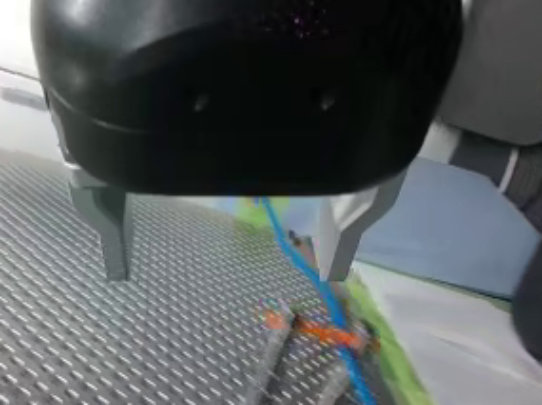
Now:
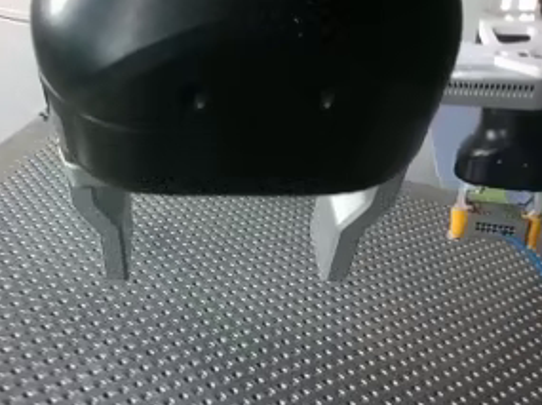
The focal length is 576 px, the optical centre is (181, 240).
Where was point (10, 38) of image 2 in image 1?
out of view
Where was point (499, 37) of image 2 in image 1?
out of view
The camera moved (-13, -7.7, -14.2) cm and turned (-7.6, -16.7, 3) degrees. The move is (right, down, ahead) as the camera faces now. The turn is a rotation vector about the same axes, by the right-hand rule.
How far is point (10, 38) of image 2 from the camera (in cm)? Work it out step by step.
Match in image 1: out of view, so can't triangulate
Estimated depth ≈ 145.4 cm
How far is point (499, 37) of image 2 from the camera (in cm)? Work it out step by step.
Match in image 1: out of view, so can't triangulate
Estimated depth ≈ 36.4 cm
